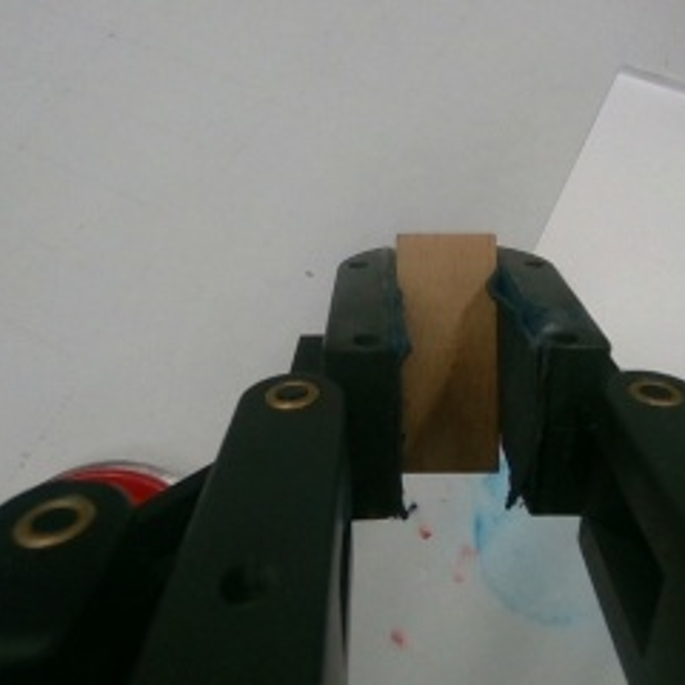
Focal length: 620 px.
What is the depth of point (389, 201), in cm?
21.7
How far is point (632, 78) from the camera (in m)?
0.223
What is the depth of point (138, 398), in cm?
20.3
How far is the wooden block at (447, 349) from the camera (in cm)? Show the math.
Physical size ≈ 3.9 cm
Opposite edges: (446, 234), (449, 468)
Size in the image = sqrt((449 - 446)^2 + (468 - 234)^2) = 234 px
Depth = focal length * physical size / size in the image = 620 * 3.9 / 234 = 10.3 cm
